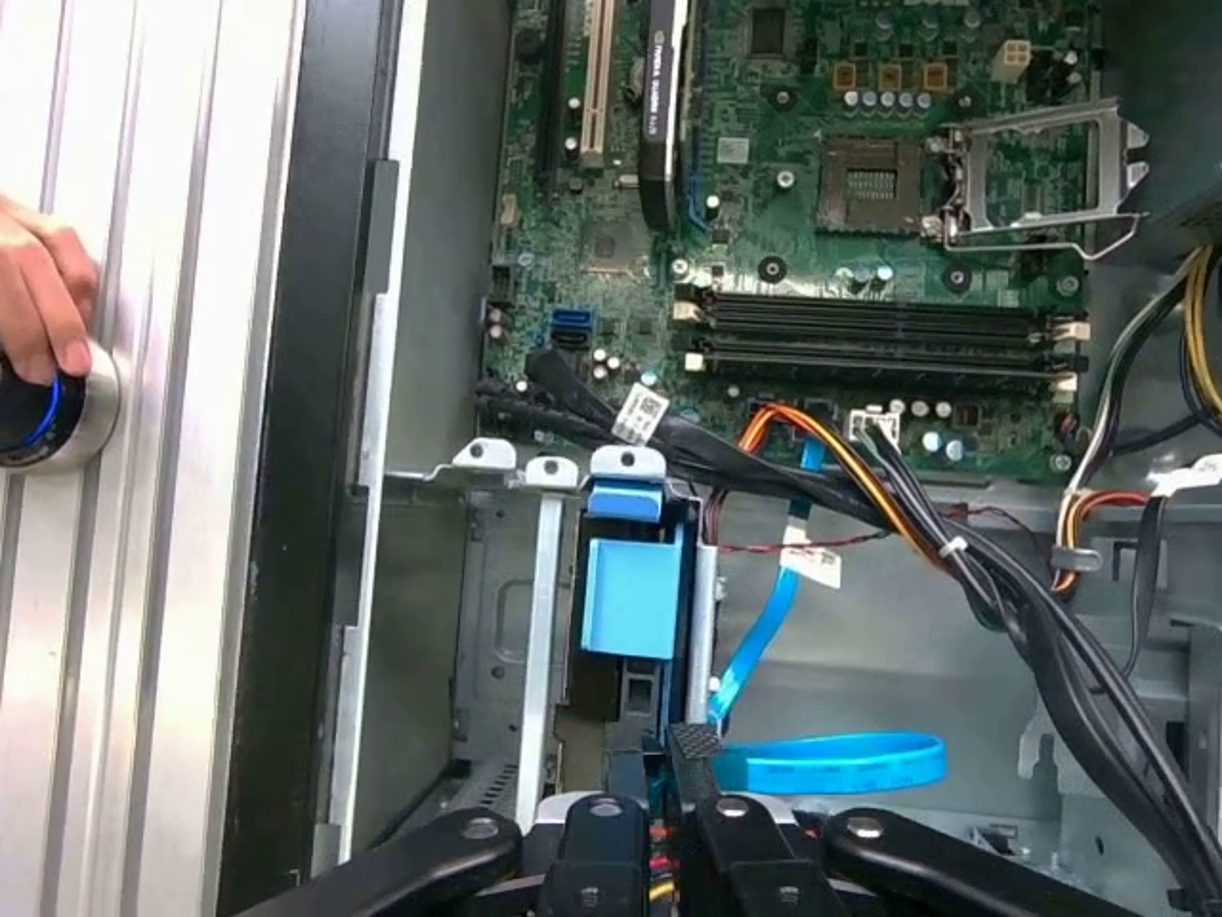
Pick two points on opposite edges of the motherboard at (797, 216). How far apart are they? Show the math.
Physical size ≈ 24.0 cm
Endpoints: (501, 187), (1088, 246)
Apparent size = sqrt((1088 - 501)^2 + (246 - 187)^2) = 590 px
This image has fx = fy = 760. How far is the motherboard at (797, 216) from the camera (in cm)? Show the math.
Distance from the camera = focal length * physical size / apparent size = 760 * 24.0 / 590 = 30.9 cm
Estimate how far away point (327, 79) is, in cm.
17.2
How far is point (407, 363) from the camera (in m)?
0.241
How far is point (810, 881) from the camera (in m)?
0.090
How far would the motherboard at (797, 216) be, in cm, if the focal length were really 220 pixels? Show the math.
Distance from the camera = focal length * physical size / apparent size = 220 * 24.0 / 590 = 8.9 cm
